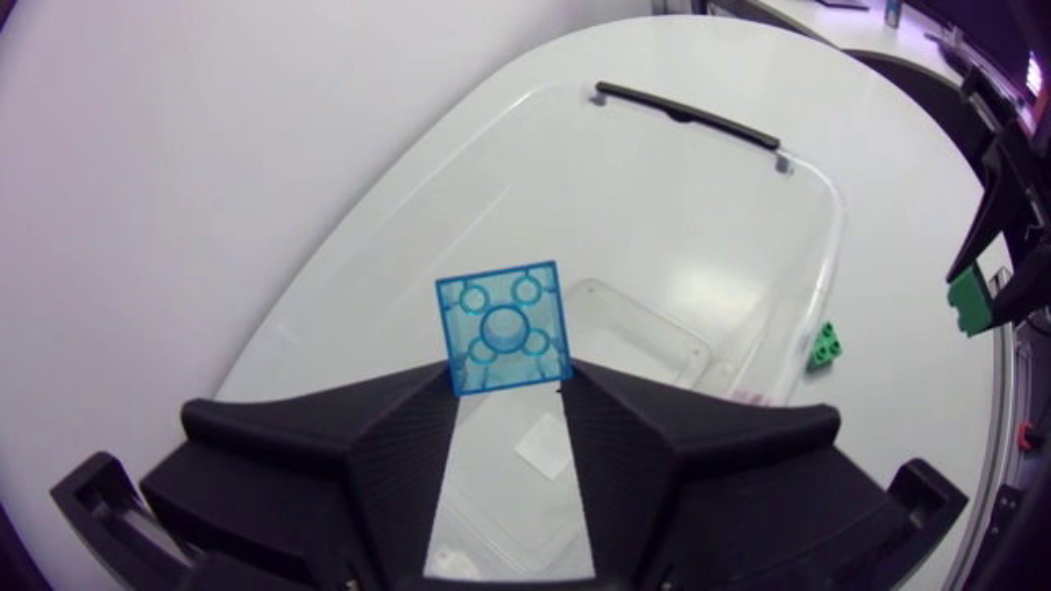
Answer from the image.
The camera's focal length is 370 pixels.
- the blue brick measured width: 33 mm.
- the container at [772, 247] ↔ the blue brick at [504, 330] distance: 320 mm.
